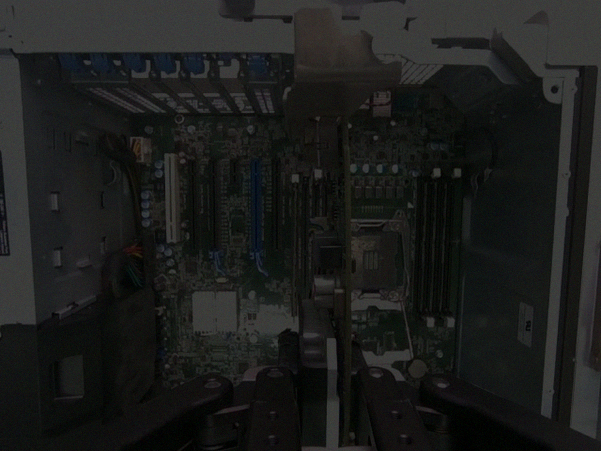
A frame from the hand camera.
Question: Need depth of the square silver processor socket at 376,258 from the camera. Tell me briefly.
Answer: The depth is 372 millimeters.

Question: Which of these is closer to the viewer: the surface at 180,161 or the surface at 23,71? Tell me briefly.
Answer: Closer: the surface at 23,71

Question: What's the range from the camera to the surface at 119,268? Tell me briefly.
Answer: Looks like 311 millimeters.

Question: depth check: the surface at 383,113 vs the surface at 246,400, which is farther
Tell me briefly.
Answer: Looks like the surface at 383,113.

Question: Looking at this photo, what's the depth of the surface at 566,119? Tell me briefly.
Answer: I'd say 218 millimeters.

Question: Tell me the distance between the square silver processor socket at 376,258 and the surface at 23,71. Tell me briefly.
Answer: It comes to 312 millimeters.

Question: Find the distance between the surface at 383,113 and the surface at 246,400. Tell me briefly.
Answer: Close to 291 millimeters.

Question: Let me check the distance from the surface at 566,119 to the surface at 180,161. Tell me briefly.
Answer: They're about 305 millimeters apart.

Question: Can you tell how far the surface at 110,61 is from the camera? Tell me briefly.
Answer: Around 241 millimeters.

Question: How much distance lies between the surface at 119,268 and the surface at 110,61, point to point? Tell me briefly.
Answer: Somewhere around 162 millimeters.

